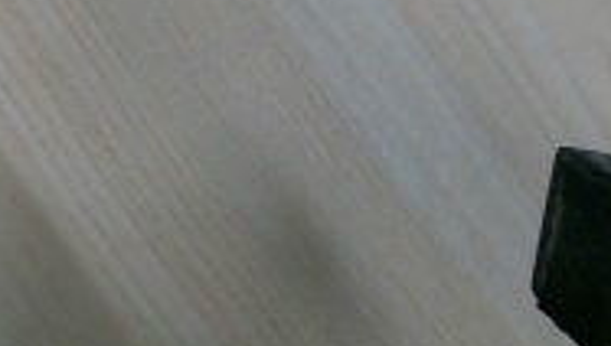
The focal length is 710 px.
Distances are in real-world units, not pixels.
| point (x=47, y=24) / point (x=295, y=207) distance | 5.6 cm |
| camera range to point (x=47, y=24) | 12.0 cm |
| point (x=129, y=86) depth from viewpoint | 12.4 cm |
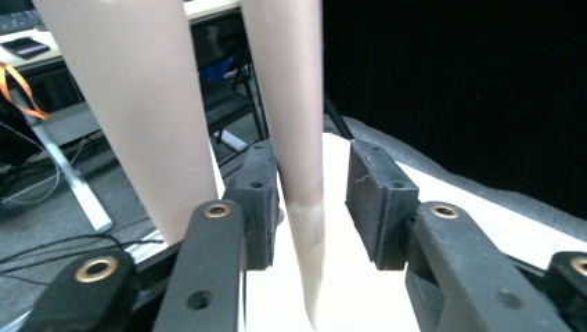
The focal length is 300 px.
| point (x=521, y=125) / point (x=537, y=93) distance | 12.1 cm |
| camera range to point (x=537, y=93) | 93.3 cm |
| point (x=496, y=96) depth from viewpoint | 102.3 cm |
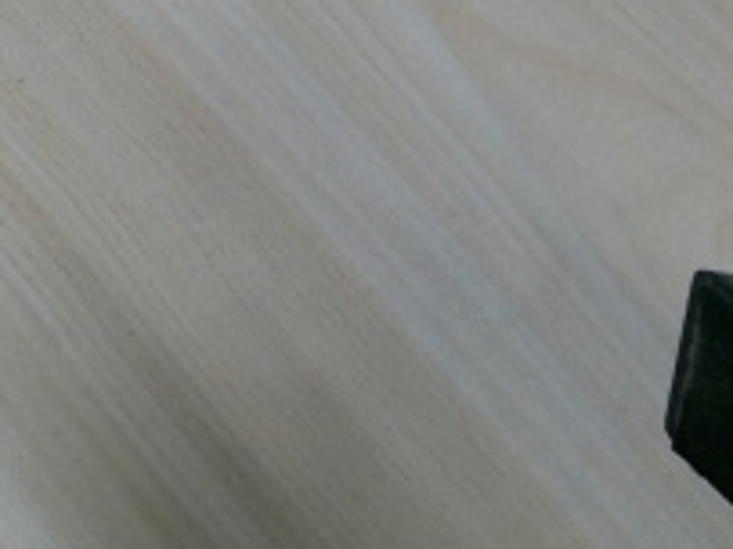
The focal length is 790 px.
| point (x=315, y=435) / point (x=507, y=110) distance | 7.8 cm |
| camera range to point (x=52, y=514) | 13.3 cm |
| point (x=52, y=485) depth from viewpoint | 13.4 cm |
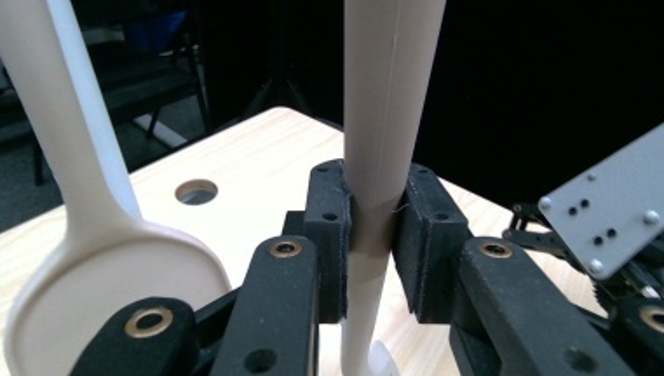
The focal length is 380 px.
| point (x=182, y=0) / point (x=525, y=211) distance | 115.8 cm |
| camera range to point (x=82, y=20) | 89.0 cm |
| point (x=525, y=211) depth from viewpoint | 28.8 cm |
